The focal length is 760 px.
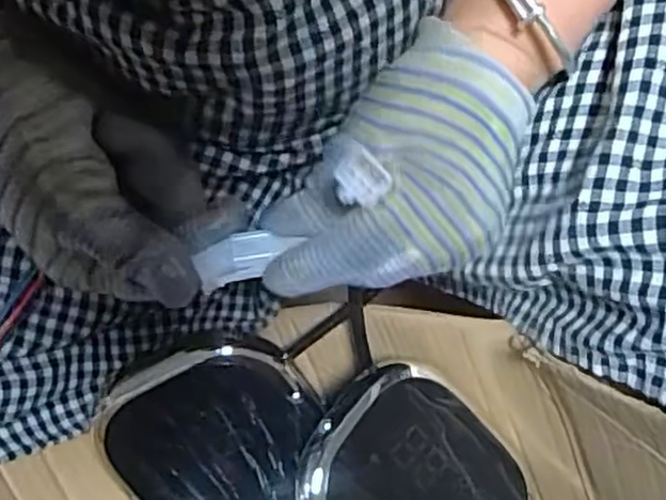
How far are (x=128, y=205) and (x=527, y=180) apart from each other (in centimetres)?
17.0

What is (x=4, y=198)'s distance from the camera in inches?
11.57

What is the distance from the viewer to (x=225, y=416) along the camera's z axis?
395mm

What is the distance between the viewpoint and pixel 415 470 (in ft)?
1.292

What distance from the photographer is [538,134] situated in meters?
0.334

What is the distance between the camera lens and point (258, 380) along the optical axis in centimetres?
39.6

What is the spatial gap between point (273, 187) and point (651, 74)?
0.193 m

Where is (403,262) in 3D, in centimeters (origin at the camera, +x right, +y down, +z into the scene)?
(2.9, 0.6, 29.9)

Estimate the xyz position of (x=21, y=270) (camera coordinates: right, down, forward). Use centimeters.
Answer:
(-15.1, 1.2, 38.0)

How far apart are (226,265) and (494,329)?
14.8cm

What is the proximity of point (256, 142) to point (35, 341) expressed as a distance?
0.498ft

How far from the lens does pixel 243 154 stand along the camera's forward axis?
37.0 centimetres

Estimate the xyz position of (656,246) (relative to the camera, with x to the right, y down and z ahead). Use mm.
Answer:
(121, -1, 277)

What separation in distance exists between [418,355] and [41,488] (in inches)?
9.38

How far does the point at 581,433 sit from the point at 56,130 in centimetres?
28.2

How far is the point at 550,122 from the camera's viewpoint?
33.1 cm

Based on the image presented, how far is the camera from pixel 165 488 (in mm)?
411

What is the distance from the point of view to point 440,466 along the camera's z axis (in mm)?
399
